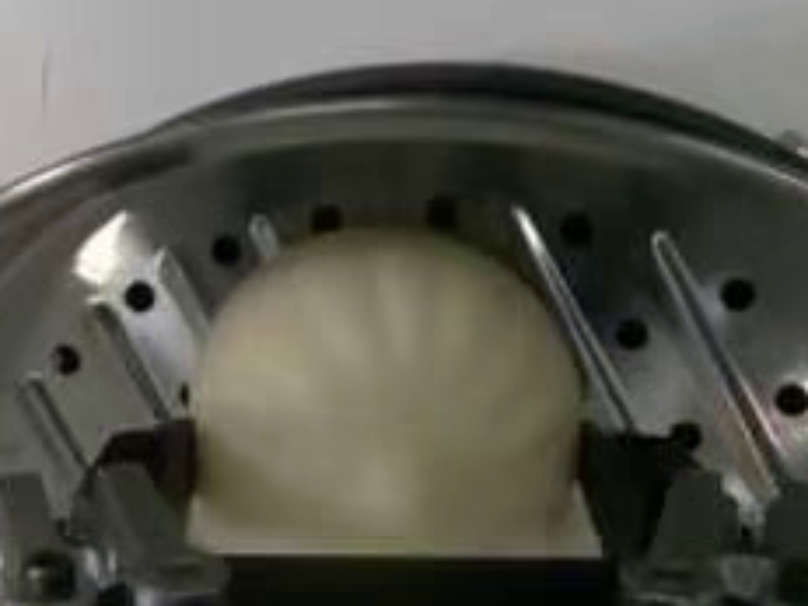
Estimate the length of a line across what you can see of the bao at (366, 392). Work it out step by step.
Real size ≈ 8.3 cm
Edge pixels: (190, 392), (582, 392)
Size in the image = 582 − 190 = 392 px
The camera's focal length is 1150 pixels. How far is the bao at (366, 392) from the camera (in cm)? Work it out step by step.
Distance from the camera = focal length × real size / size in the image = 1150 × 8.3 / 392 = 24.3 cm
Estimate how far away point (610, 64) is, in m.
0.373
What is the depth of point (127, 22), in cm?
39.5
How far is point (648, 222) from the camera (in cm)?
23.8
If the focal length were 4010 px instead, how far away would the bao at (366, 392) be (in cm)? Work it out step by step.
Distance from the camera = focal length × real size / size in the image = 4010 × 8.3 / 392 = 84.9 cm
